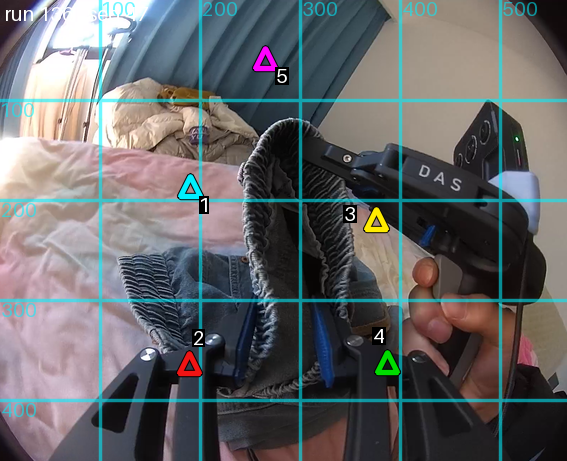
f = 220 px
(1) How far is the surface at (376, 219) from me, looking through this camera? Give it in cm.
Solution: 89.9cm
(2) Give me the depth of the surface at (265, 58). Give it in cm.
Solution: 117.5cm
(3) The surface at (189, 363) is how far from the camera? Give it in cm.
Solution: 5.9cm
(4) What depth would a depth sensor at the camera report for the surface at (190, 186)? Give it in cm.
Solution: 40.4cm
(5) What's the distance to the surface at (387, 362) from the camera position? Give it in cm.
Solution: 6.4cm
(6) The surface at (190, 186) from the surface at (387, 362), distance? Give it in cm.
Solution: 43.1cm
